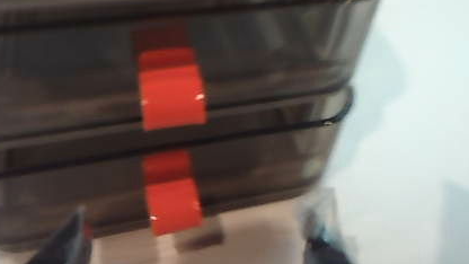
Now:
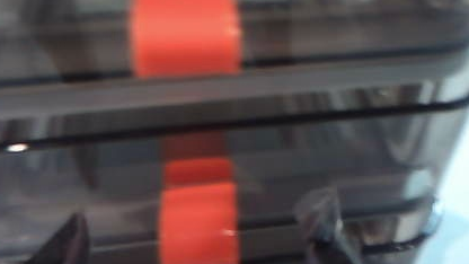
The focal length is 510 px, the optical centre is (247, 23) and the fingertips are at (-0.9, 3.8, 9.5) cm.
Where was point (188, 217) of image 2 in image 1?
[164, 88]
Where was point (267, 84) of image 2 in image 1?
out of view
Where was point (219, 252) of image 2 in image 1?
[191, 113]
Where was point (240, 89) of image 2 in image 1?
out of view
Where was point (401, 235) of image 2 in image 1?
[328, 113]
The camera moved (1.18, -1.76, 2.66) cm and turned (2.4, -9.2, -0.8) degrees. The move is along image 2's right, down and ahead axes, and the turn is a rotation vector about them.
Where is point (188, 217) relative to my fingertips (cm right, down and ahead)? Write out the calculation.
In image 1: (164, 88)
Lens distortion: small
Without the rotation = (164, 88) rotated by (-2.4, 9.2, 0.8) degrees = (245, 108)
Parallax in y = 108 - 217 = -109 px
Pixels from centre = 108 - 23 = 85 px
Depth = (focal length * move down - pixels from centre * move ahead) / parallax = (510 * (-1.76) - 85 * 2.66) / (-109) = (-897.6 - 226.1) / (-109) = -1123.7 / (-109) = 10.3 cm
Right of the camera = (x - centre x) * depth / focal length = (188 - 247) * 10.3 / 510 = -1.2 cm
Down from the camera = (y - centre y) * depth / focal length = (217 - 23) * 10.3 / 510 = 3.9 cm
Offset = (right, down, depth) - fingertips = (-1.2, 3.9, 10.3) - (-0.9, 3.8, 9.5) = (-0.3, 0.1, 0.8) cm
Between the fingers? maybe
